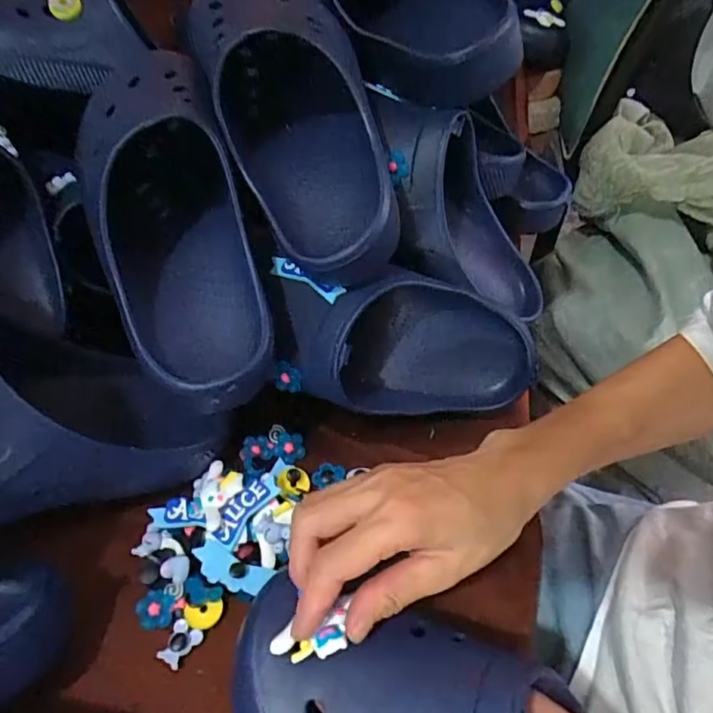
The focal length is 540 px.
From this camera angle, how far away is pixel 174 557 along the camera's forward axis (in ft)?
1.186

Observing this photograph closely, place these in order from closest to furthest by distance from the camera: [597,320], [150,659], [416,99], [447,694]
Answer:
1. [447,694]
2. [150,659]
3. [416,99]
4. [597,320]

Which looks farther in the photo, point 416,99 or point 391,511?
point 416,99

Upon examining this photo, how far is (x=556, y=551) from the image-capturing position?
46.7cm

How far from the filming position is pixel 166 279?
1.286ft

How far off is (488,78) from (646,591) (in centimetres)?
41.6

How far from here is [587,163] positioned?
2.734 feet

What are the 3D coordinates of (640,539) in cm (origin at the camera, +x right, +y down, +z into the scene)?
(23.5, 15.1, 44.9)

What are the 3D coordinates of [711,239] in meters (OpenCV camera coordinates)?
(0.470, -0.156, 0.721)

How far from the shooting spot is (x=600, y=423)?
0.330 meters

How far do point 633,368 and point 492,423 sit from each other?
4.57 inches

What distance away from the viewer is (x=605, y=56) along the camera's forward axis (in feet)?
2.664

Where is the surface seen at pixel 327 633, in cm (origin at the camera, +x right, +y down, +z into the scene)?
(-1.5, 13.8, 27.2)

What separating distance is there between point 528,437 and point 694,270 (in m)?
0.559

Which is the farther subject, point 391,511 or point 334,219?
point 334,219

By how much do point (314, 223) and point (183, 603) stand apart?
26.5 centimetres

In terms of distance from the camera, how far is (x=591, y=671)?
400mm

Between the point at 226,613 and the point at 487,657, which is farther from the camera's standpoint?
the point at 226,613

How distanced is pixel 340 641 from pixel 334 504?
67 mm

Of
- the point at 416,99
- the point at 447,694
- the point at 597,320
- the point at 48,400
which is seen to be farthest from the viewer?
the point at 597,320

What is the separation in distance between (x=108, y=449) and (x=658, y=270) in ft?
2.375

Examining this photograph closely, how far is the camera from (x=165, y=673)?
33.5cm

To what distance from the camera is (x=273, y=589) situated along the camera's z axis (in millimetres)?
307
